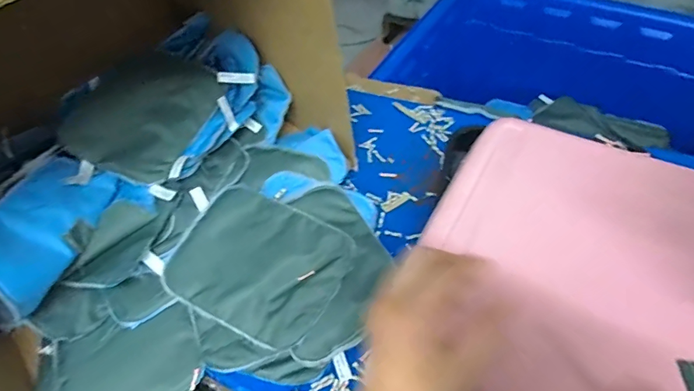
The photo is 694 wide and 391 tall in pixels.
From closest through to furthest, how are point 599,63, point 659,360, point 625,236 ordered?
point 659,360, point 625,236, point 599,63

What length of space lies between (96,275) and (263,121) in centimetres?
33.5

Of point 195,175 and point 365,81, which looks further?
point 365,81

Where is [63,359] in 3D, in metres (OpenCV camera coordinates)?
(-0.353, 0.204, 0.528)

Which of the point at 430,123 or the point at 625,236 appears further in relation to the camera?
the point at 430,123

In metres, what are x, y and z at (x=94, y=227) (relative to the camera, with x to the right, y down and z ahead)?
(-0.338, 0.043, 0.567)

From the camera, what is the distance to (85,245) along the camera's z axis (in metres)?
0.560

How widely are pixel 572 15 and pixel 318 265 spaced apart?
1205 millimetres

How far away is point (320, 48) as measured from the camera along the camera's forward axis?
57.3 centimetres

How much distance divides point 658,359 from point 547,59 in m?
1.353

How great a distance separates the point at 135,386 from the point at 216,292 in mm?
148

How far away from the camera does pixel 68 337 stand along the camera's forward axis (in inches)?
21.22

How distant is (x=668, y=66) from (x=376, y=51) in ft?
4.112

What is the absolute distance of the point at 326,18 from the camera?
1.717 feet

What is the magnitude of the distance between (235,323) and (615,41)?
1.382m

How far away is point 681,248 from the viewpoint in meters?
0.415

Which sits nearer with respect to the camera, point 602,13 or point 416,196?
point 416,196

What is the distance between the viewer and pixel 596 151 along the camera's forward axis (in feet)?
1.614

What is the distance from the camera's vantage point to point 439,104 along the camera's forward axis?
30.61 inches

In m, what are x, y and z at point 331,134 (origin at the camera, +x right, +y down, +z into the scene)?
(-0.025, -0.097, 0.673)

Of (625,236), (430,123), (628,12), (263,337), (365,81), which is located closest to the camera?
(625,236)

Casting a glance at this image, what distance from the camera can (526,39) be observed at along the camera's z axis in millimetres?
1462

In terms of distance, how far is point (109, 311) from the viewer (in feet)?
1.822
